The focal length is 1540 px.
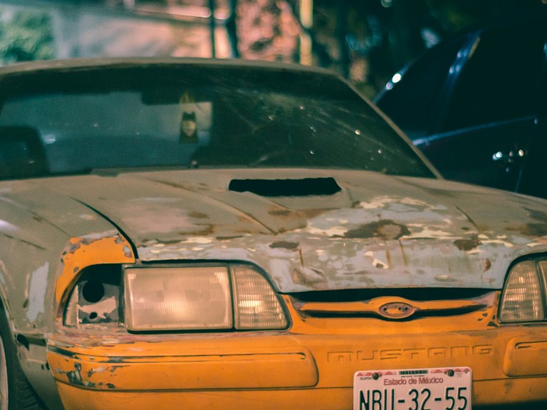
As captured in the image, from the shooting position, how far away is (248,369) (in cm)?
417

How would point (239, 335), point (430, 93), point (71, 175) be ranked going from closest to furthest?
1. point (239, 335)
2. point (71, 175)
3. point (430, 93)

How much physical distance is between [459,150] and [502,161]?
437 millimetres

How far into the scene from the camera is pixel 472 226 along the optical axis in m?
4.63

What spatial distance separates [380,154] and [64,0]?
36.3 m

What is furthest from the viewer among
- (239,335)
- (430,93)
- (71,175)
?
(430,93)

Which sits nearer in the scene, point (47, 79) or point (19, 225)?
point (19, 225)

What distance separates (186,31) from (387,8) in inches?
867

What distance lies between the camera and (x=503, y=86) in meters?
7.07

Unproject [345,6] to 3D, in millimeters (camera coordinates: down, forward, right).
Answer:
(-3133, 24364, 1137)

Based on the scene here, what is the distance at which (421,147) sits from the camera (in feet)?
24.3

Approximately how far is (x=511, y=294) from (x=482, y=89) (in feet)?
9.38

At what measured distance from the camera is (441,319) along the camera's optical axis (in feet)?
14.6

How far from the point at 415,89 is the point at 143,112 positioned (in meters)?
2.72

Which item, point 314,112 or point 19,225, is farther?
point 314,112

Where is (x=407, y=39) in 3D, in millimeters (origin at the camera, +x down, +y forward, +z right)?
(-2053, 19200, 1654)

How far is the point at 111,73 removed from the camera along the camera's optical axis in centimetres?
579

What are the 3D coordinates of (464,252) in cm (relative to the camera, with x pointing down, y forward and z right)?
(14, 451, 55)

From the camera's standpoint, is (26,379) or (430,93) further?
(430,93)

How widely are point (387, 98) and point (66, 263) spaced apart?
425 cm

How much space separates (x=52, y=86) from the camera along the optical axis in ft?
18.6

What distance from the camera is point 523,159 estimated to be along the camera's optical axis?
646cm

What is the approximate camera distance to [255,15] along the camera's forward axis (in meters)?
44.5
